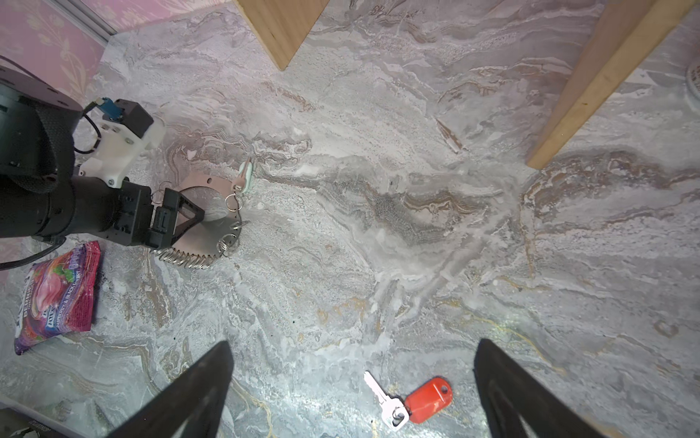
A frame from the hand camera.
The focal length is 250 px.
The red tag left or right of gripper?

Right.

From the key at column 395, row 414, in which camera directions and by how much does the red tag at column 431, row 397 lie? Left/right, up/down, forward/back please. Round it.

0.03 m right; 0.02 m up; 0.01 m back.

